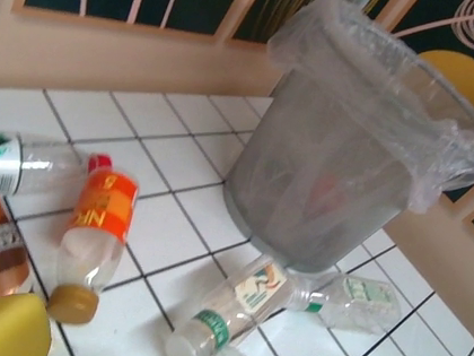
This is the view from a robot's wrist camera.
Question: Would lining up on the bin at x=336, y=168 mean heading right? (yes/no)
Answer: Yes.

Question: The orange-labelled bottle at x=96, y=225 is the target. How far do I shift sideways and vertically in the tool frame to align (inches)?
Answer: It's 6 in to the left and 7 in down.

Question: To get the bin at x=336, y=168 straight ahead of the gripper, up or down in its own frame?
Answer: In the end effector's frame, pointing straight at the bin at x=336, y=168 requires the gripper to move down.

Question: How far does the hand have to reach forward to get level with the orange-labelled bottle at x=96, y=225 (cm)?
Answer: About 28 cm.

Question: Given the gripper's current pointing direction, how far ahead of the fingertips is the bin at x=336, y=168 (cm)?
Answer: 39 cm in the pointing direction.

